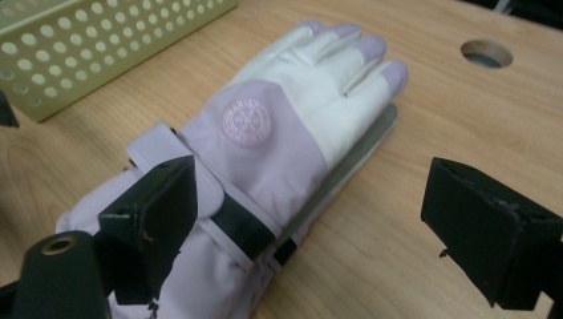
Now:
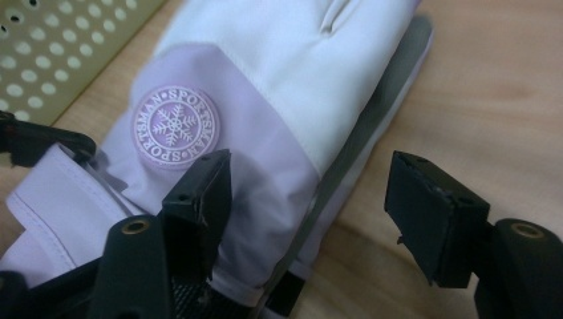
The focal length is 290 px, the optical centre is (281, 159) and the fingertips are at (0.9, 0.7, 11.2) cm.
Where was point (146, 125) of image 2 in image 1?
[231, 116]
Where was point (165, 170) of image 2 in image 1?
[235, 144]
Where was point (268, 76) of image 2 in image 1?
[305, 110]
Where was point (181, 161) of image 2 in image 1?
[246, 142]
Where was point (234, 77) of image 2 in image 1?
[286, 105]
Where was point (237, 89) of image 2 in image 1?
[286, 112]
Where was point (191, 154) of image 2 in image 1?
[253, 140]
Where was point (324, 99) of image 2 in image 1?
[336, 130]
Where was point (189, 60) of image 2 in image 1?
[263, 89]
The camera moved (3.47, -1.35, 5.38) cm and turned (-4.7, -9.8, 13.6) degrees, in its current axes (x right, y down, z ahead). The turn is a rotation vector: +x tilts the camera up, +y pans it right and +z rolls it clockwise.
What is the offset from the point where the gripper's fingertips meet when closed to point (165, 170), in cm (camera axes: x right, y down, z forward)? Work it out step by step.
Match in image 1: (235, 144)
Lens distortion: small
Corrected for the turn = (235, 144) rotated by (4.7, 9.8, -13.6) degrees = (279, 126)
Parallax in x = 279 - 165 = 114 px
Pixels from centre = 279 - 281 = -2 px
Depth = (focal length × move right - pixels from centre × move ahead) / parallax = (290 × 3.47 - (-2) × 5.38) / 114 = (1006.3 - (-10.76)) / 114 = 1017.06 / 114 = 8.9 cm
Right of the camera = (x - centre x) × depth / focal length = (165 - 281) × 8.9 / 290 = -3.6 cm
Down from the camera = (y - centre y) × depth / focal length = (170 - 159) × 8.9 / 290 = 0.3 cm
From the fingertips = (right, down, depth) - fingertips = (-3.6, 0.3, 8.9) - (0.9, 0.7, 11.2) = (-4.5, -0.4, -2.3) cm
Between the fingers? maybe
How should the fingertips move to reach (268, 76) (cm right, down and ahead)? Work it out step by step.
Match in image 1: (305, 110)
Lens distortion: small
Corrected for the turn = (305, 110) rotated by (4.7, 9.8, -13.6) degrees = (341, 73)
Parallax in x = 341 - 268 = 73 px
Pixels from centre = 341 - 281 = 60 px
Depth = (focal length × move right - pixels from centre × move ahead) / parallax = (290 × 3.47 - 60 × 5.38) / 73 = (1006.3 - 322.8) / 73 = 683.5 / 73 = 9.4 cm
Right of the camera = (x - centre x) × depth / focal length = (268 - 281) × 9.4 / 290 = -0.4 cm
Down from the camera = (y - centre y) × depth / focal length = (76 - 159) × 9.4 / 290 = -2.7 cm
From the fingertips = (right, down, depth) - fingertips = (-0.4, -2.7, 9.4) - (0.9, 0.7, 11.2) = (-1.3, -3.4, -1.8) cm
Between the fingers? no
